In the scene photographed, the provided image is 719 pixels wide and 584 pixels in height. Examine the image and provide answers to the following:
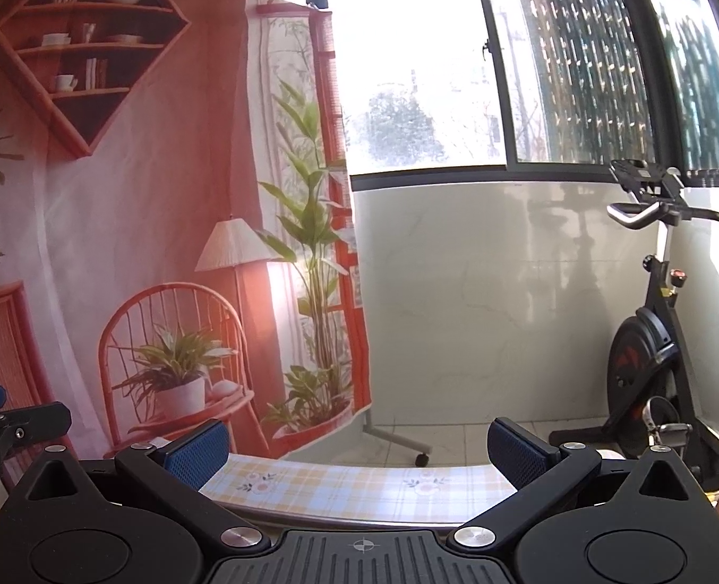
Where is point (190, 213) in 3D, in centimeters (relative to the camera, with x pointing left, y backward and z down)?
(41.0, -89.9, -19.8)

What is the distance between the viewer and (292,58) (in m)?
1.100

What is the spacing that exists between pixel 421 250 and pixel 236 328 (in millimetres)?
763

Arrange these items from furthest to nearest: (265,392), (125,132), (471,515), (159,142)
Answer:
(265,392)
(159,142)
(125,132)
(471,515)

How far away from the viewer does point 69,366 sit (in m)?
0.679

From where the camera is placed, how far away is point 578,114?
141.4 centimetres

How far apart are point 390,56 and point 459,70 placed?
0.287 meters

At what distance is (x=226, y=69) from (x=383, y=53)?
788 millimetres

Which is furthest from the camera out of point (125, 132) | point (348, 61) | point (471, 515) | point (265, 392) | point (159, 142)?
point (348, 61)

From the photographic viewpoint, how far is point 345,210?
4.310 ft

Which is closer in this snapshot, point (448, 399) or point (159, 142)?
point (159, 142)

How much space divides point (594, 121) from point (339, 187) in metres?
1.167

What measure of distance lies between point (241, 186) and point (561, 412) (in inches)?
58.51

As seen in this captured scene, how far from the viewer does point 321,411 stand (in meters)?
1.254

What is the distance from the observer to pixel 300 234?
1.175m

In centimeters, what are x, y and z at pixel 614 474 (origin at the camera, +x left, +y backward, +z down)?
(-5.9, -7.0, 4.0)

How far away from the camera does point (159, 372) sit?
0.851 metres

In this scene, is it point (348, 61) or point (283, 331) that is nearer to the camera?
point (283, 331)

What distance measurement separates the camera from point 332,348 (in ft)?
4.230

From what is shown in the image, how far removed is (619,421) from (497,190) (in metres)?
0.944

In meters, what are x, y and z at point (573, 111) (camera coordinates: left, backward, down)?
(-0.918, -1.416, -0.805)

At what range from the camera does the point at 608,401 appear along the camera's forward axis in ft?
4.006

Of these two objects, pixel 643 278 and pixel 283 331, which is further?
pixel 643 278
